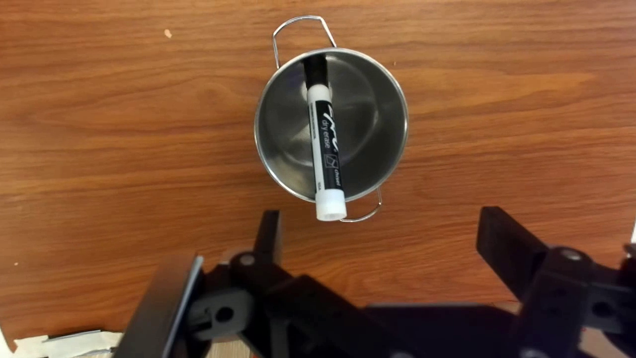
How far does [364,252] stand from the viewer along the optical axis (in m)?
0.335

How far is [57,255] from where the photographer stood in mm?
306

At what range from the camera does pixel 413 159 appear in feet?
1.014

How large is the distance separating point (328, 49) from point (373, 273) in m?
0.216

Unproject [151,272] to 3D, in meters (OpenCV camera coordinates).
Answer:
(-0.147, 0.080, 0.319)

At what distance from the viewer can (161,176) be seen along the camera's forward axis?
292mm

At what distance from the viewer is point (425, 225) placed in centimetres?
33.1

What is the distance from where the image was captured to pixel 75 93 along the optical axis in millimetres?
265

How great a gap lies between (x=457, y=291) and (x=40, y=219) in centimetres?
37.6

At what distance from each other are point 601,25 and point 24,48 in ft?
1.405

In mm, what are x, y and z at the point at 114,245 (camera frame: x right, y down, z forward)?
(-173, 55, 308)

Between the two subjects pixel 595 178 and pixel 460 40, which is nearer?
pixel 460 40

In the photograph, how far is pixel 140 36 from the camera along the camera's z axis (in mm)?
257

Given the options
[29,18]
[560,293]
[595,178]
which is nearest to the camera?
[560,293]

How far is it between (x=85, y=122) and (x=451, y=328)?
0.288 meters

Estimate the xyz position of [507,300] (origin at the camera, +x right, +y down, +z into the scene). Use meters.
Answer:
(0.191, 0.121, 0.370)

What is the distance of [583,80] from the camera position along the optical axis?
300 millimetres

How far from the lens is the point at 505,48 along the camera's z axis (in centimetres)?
28.5

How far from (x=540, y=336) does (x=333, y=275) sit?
0.272m

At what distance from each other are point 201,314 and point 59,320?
313 mm

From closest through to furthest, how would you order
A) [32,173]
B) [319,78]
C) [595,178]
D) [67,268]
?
[319,78], [32,173], [67,268], [595,178]

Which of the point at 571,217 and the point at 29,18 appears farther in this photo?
the point at 571,217

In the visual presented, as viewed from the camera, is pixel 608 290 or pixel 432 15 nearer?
pixel 608 290
